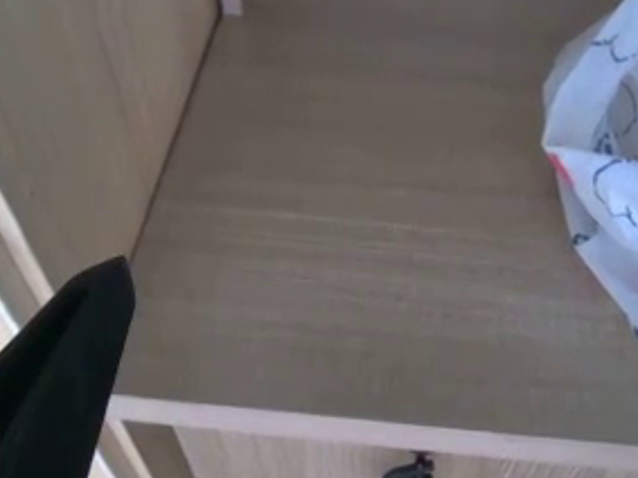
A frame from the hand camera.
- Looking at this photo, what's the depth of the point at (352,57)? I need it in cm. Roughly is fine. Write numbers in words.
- fifty-six centimetres
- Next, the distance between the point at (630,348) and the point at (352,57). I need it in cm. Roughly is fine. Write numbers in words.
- twenty-nine centimetres
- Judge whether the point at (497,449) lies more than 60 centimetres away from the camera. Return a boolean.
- false
